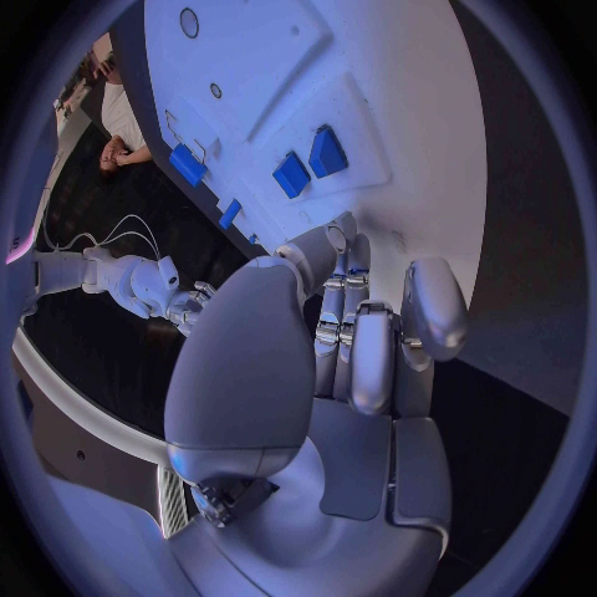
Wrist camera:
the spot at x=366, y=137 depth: 6.9 centimeters
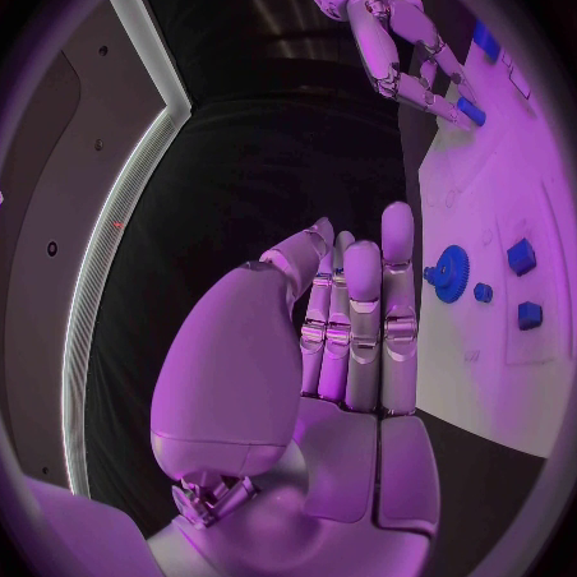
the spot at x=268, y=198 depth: 78.0 centimeters
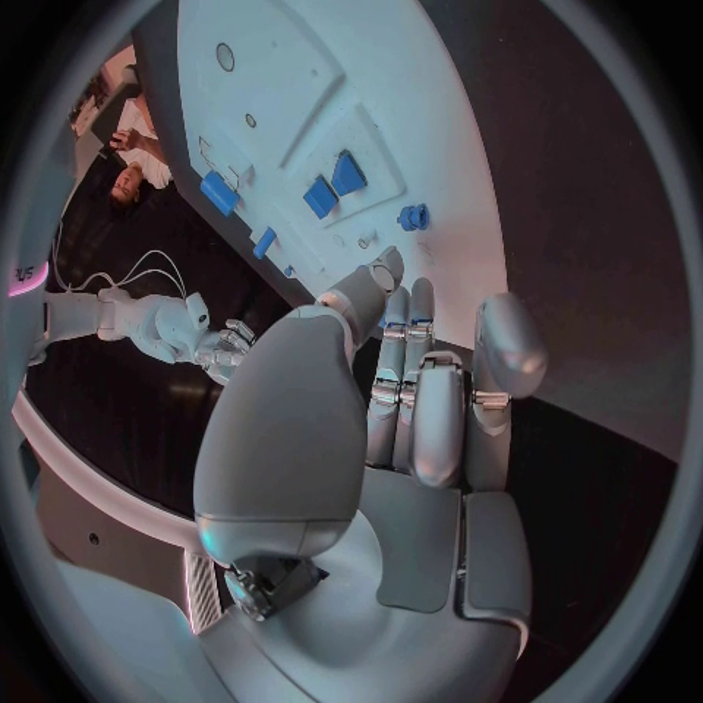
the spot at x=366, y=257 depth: 20.5 centimeters
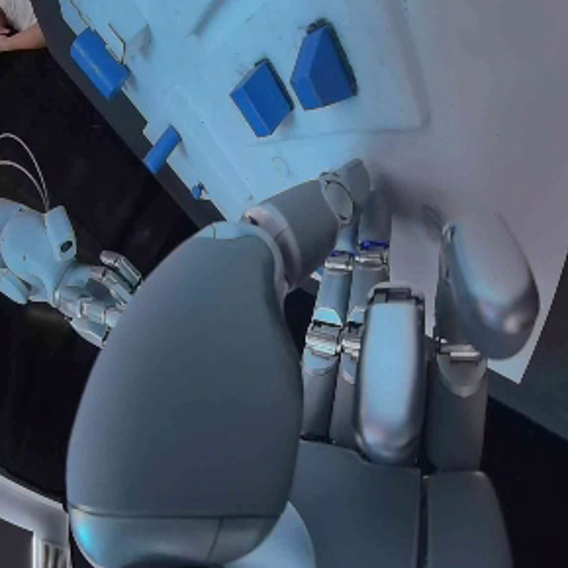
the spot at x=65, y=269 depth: 28.1 centimeters
